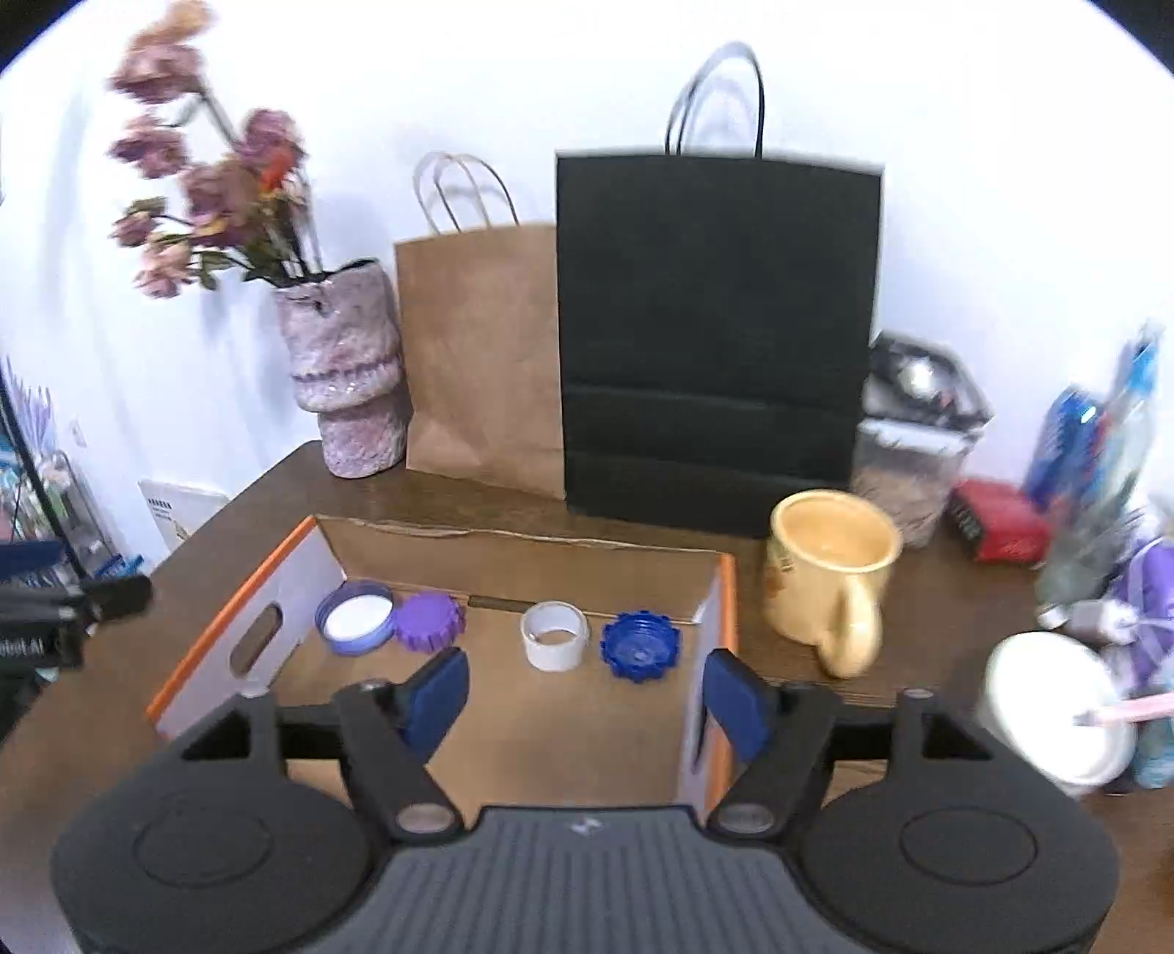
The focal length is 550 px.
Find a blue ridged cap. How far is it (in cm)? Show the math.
Location: (640, 646)
Edges: (599, 646), (680, 646)
Apparent size = 680 - 599 = 81 px
Physical size ≈ 5.4 cm
Depth = focal length × physical size / apparent size = 550 × 5.4 / 81 = 36.7 cm
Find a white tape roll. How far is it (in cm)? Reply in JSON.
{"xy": [553, 635], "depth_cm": 38.9}
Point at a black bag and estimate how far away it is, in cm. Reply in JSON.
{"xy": [716, 330], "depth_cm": 39.6}
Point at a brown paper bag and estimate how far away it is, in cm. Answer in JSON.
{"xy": [483, 352], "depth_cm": 51.3}
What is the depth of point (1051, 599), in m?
0.373
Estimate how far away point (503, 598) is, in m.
0.424
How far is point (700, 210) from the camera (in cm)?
34.8
